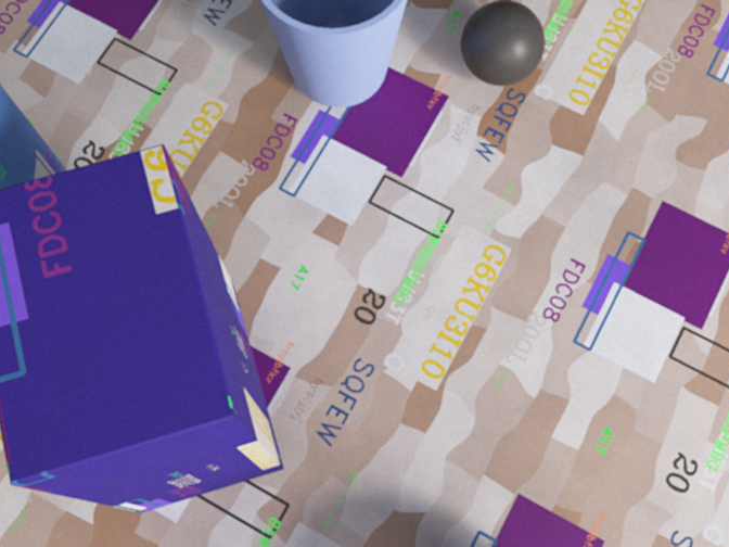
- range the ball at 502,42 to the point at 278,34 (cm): 11
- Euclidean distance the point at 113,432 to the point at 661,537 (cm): 27
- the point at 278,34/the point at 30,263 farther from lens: point at 278,34
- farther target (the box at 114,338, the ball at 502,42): ball
